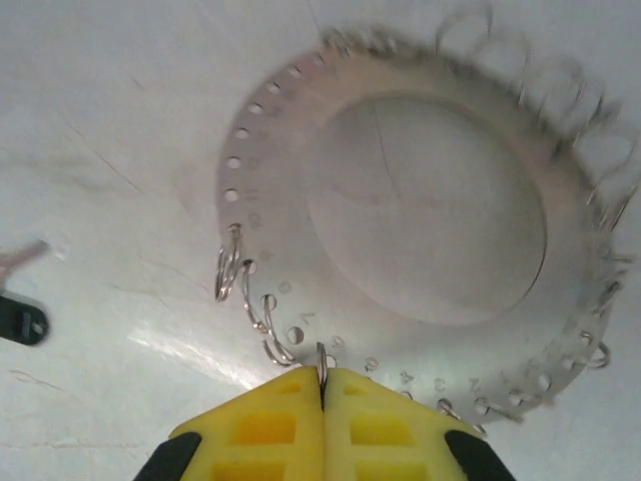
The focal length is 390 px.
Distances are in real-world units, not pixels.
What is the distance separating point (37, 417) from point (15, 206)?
0.11 metres

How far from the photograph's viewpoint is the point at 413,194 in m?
0.17

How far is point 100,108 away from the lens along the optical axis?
0.19m

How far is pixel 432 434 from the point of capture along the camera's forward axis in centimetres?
6.3

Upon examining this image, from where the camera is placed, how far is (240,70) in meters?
0.18

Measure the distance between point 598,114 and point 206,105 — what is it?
0.549 feet

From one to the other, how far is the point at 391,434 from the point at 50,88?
8.82 inches

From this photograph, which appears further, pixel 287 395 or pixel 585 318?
pixel 585 318

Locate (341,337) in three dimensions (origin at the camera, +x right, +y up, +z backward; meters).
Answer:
(0.011, -0.043, -0.176)

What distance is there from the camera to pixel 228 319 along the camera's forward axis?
0.609 ft

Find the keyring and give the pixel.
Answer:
(421,214)

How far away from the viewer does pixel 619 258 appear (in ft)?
0.52

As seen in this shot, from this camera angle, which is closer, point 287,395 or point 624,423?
point 287,395

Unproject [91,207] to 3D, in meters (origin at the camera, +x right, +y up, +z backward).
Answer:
(-0.112, 0.017, -0.195)

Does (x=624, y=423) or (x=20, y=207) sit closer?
(x=624, y=423)

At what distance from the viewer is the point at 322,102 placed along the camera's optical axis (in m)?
0.17

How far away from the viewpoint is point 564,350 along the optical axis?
0.16 metres

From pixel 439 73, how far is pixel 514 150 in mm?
45
